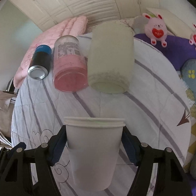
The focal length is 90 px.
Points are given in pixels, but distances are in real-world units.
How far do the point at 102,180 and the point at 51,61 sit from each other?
0.319m

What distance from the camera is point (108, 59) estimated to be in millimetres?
106

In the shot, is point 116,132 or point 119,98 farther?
point 119,98

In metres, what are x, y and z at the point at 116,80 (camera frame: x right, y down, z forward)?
(0.022, -0.021, 0.106)

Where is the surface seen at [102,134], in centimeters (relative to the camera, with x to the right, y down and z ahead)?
(0.4, 3.2, 7.7)

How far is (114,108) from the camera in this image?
0.465 ft

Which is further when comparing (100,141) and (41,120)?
(41,120)

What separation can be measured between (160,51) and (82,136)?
0.477 meters

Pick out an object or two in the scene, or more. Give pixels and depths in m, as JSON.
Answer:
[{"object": "white paper cup", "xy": [94, 152], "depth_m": 0.076}]

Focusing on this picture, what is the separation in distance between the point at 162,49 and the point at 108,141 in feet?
1.517

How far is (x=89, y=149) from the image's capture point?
0.075 meters

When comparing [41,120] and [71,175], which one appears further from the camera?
[41,120]

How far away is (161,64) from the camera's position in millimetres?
138

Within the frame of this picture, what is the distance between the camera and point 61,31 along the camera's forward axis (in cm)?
78.0

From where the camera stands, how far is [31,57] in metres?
0.751

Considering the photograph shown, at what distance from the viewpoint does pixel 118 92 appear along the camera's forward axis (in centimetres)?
13.6

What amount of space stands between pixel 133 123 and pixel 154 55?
0.458 feet

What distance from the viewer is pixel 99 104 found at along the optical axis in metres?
0.153
